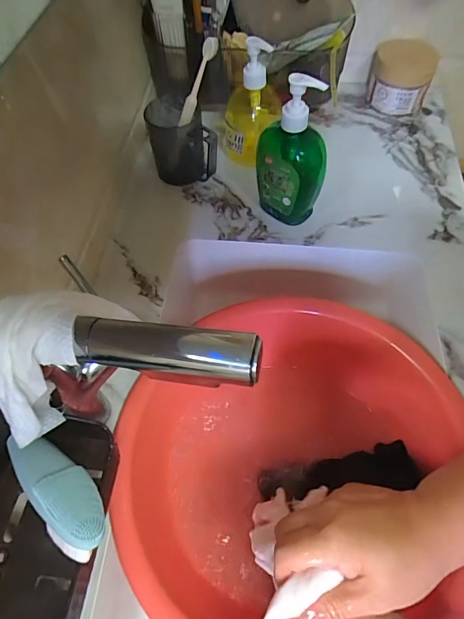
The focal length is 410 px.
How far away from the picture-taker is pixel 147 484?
441 mm

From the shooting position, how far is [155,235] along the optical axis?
22.37 inches

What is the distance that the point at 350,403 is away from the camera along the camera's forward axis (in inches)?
20.50

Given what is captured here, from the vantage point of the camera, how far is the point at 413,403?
45.8cm

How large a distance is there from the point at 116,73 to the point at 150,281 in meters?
0.389

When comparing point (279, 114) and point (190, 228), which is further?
point (279, 114)

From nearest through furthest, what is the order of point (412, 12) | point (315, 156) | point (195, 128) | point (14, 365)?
point (14, 365) → point (315, 156) → point (195, 128) → point (412, 12)

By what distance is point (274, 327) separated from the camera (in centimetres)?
50.3

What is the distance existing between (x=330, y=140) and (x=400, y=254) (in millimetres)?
243

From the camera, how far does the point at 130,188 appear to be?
611mm

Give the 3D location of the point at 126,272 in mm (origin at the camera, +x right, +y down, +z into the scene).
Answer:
(-138, -48, 532)

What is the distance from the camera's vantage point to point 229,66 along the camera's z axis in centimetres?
65.3

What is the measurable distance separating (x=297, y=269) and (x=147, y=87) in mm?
432

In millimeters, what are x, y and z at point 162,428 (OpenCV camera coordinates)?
(-81, 139, 475)

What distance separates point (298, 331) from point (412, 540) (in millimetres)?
270

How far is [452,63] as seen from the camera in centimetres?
67.0

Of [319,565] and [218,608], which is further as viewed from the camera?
[218,608]

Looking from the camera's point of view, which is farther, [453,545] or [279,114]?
[279,114]

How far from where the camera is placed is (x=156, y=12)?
610 millimetres

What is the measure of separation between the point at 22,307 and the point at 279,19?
0.736 metres

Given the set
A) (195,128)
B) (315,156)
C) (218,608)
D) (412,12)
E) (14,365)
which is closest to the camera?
(14,365)

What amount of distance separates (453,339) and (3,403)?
0.451 meters

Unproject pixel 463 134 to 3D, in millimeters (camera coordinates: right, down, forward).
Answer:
(445, -337, 782)
